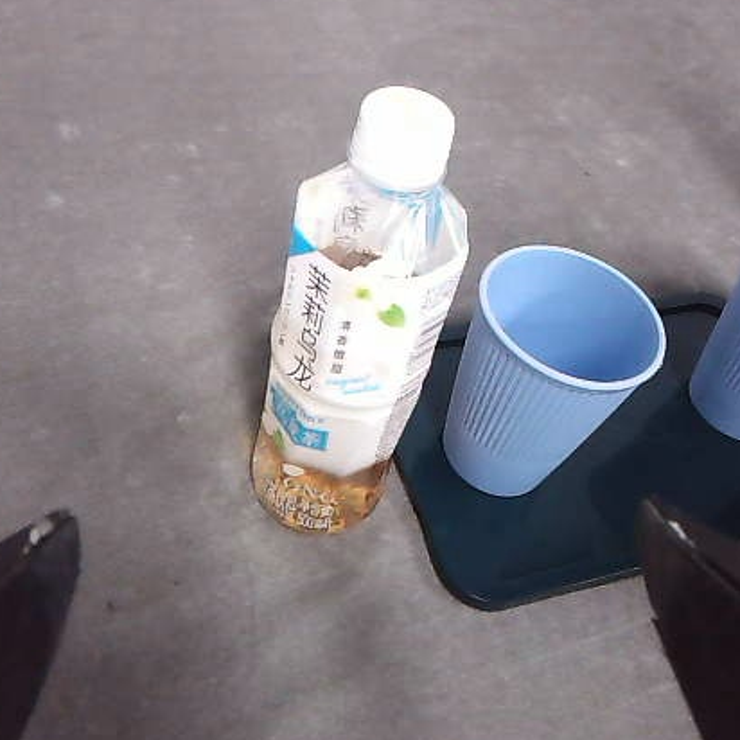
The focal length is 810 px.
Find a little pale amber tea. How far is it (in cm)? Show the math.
Location: (356, 352)
Edge pixels: (280, 294), (442, 326)
Span in pixels = sqrt((442 - 280)^2 + (326 - 294)^2) = 165 px
Actual span: about 5.9 cm
Depth = focal length * actual span / span in pixels = 810 * 5.9 / 165 = 29.0 cm
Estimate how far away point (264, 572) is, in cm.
36.3
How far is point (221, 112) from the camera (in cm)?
57.2
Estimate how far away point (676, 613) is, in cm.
10.8
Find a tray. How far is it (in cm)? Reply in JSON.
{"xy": [581, 550], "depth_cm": 39.5}
